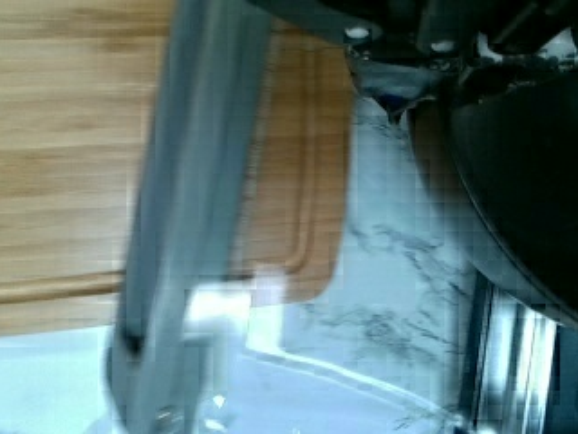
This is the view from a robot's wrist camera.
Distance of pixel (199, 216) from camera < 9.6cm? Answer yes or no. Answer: No.
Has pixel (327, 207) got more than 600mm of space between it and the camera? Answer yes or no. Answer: No.
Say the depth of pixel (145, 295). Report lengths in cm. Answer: It's about 24.1cm away.
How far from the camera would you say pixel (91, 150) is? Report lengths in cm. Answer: Estimated at 26.9cm.
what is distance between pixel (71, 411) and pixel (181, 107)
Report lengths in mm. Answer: Around 157mm, point to point.
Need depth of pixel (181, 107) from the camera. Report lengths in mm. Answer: I'd say 254mm.
